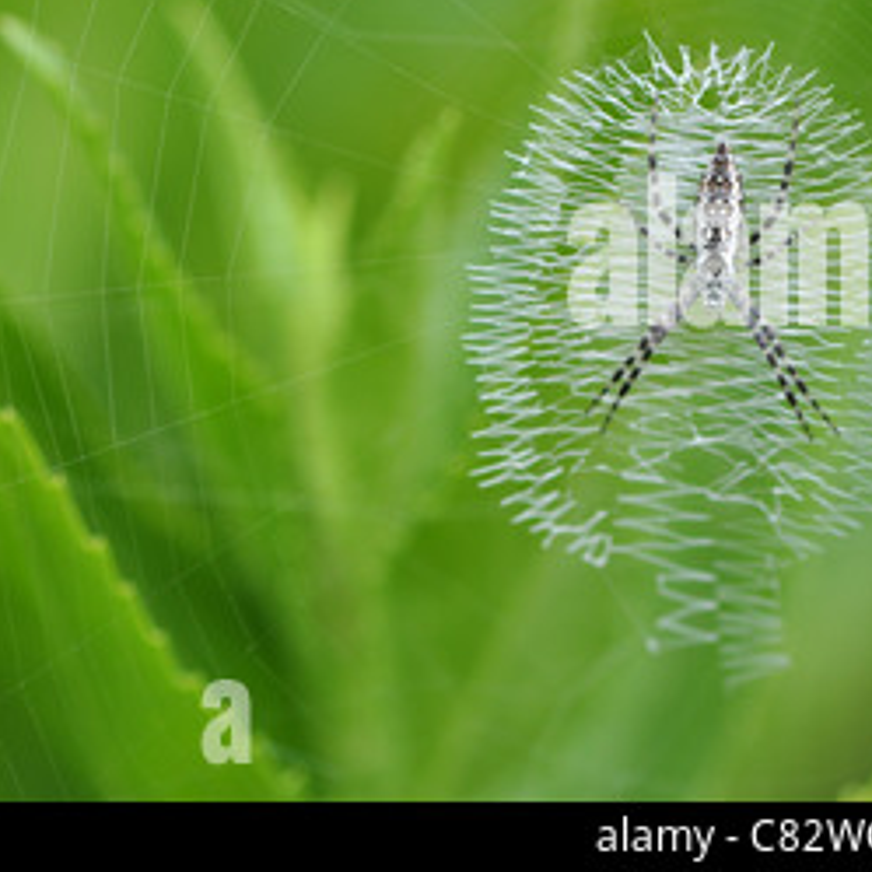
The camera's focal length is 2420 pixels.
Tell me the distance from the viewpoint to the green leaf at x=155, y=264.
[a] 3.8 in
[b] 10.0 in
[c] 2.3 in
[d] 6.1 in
[a] 3.8 in
